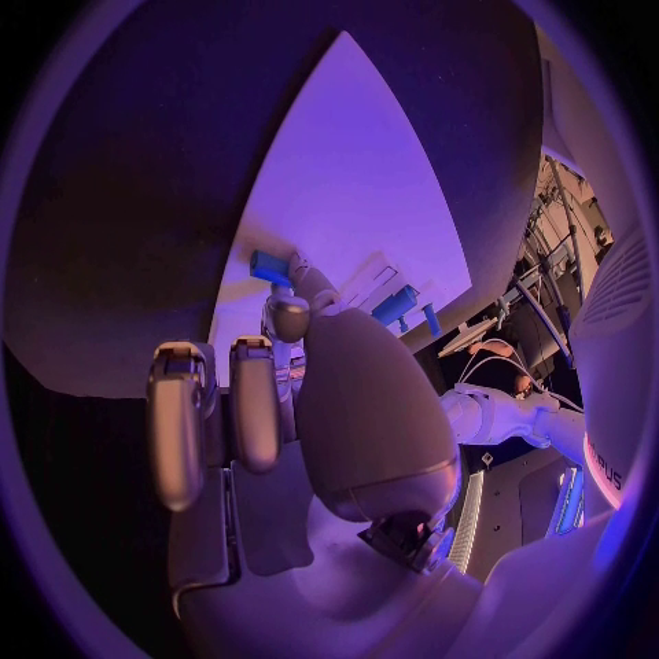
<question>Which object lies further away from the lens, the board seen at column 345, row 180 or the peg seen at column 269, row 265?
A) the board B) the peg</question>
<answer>B)</answer>
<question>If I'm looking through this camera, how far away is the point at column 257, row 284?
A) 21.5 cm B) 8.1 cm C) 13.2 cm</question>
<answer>C)</answer>
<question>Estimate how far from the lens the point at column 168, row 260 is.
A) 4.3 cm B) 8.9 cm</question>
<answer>B)</answer>
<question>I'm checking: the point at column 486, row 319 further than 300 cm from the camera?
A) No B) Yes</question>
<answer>A)</answer>
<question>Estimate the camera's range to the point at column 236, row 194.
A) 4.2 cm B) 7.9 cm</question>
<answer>B)</answer>
